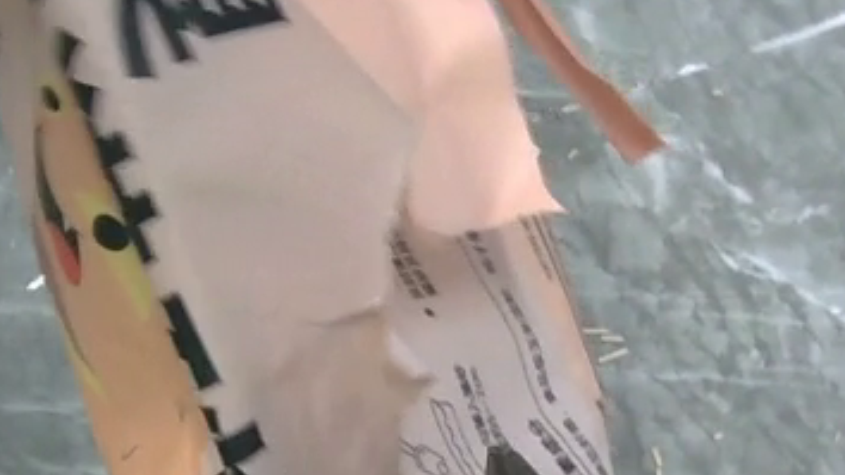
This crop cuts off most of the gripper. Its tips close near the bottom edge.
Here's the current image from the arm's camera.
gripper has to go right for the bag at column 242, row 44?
no
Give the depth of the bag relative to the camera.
0.11 m
